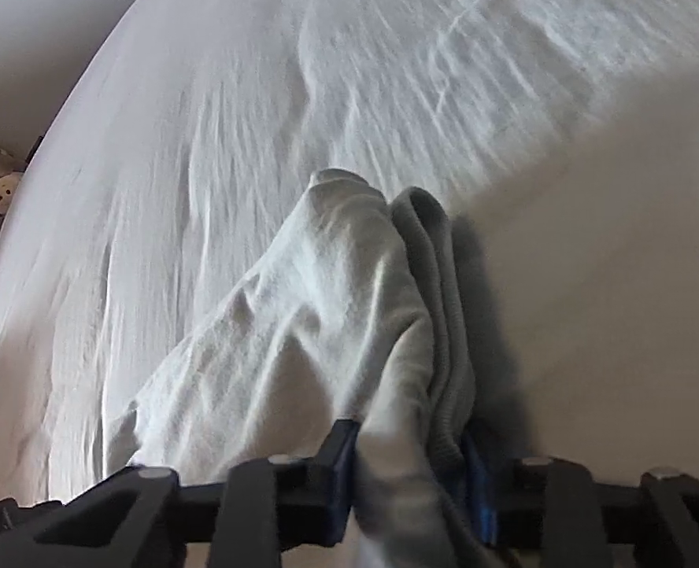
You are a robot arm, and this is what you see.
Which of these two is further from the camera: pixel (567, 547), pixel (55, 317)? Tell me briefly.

Pixel (55, 317), I'd say.

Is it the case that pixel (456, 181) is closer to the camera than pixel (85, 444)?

Yep

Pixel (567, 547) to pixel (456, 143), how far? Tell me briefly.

approx 0.16 metres

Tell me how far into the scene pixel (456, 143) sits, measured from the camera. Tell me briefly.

Roughly 0.20 metres from the viewpoint.

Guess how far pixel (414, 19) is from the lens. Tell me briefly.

0.26 metres.

